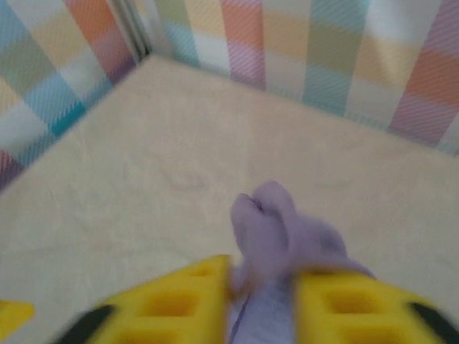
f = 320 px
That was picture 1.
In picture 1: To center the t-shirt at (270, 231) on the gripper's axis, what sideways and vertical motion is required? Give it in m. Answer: Right by 0.003 meters and up by 0.010 meters.
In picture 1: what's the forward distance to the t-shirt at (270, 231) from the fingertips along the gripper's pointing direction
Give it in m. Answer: Approximately 0.006 meters.
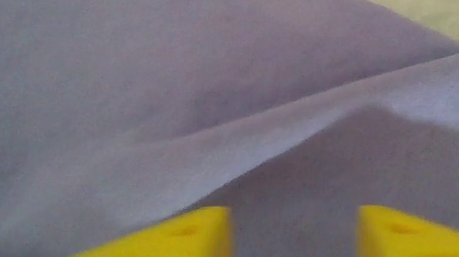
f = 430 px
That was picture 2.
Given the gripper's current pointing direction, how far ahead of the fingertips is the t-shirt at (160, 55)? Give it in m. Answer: Approximately 0.095 meters.
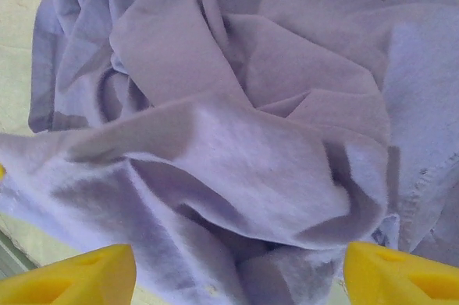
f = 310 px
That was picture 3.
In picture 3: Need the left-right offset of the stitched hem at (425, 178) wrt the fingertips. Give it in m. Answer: Right by 0.111 meters.
